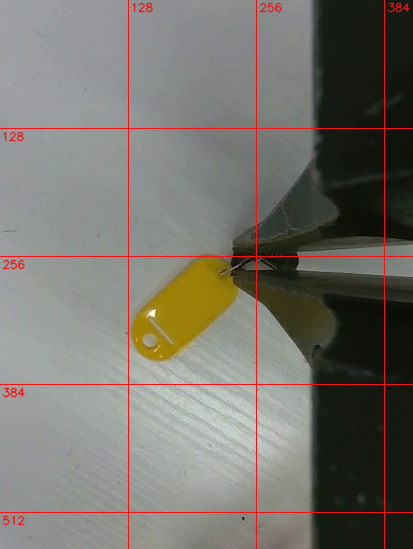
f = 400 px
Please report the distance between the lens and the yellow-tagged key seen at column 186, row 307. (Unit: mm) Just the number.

156

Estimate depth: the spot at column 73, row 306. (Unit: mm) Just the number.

158

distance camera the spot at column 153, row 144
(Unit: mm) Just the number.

155

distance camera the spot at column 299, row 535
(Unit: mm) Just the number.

162

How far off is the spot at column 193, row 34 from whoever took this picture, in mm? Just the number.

154

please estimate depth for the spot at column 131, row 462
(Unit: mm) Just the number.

160

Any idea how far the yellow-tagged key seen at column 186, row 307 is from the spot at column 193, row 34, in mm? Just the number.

108

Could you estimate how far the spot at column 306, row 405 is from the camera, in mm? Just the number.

160

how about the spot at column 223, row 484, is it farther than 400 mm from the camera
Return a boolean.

False

